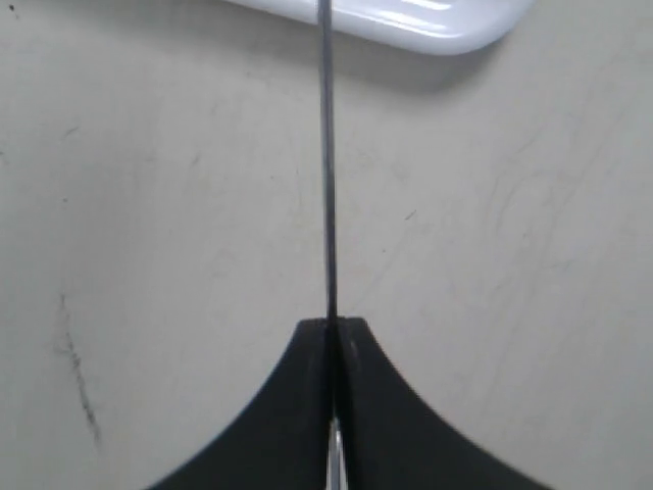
Operator: How far does the camera sit from point 639,128?
Robot: 18.6 cm
Operator: Determine the distance from point 588,60 to point 280,238.
Robot: 12.9 cm
Operator: Quick one: depth of point 101,468?
Robot: 20.9 cm
